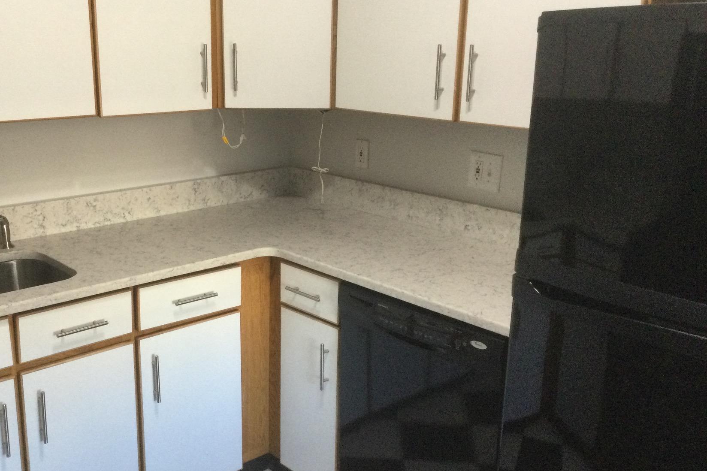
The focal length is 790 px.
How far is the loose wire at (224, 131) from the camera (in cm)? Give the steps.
Opposite edges: (241, 110), (241, 145)
Actual size ≈ 13.1 cm
Size in pixels = 145 - 110 = 35 px
Distance from the camera = focal length × actual size / size in pixels = 790 × 13.1 / 35 = 295.7 cm
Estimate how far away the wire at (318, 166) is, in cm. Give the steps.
Opposite edges: (320, 111), (322, 203)
Actual size ≈ 33.8 cm
Size in pixels = √((322 - 320)² + (203 - 111)²) = 92 px
Distance from the camera = focal length × actual size / size in pixels = 790 × 33.8 / 92 = 290.2 cm
